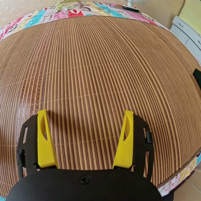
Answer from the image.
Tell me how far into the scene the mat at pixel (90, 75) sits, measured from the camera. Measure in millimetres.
187 mm.
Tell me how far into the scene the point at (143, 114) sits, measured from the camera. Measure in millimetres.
165 mm.
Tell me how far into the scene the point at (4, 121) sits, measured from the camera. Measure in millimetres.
115 mm.
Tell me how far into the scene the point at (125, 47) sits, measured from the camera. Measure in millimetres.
263 mm.
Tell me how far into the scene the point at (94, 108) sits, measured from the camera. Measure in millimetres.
155 mm.
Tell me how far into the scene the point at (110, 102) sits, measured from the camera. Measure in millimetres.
165 mm.
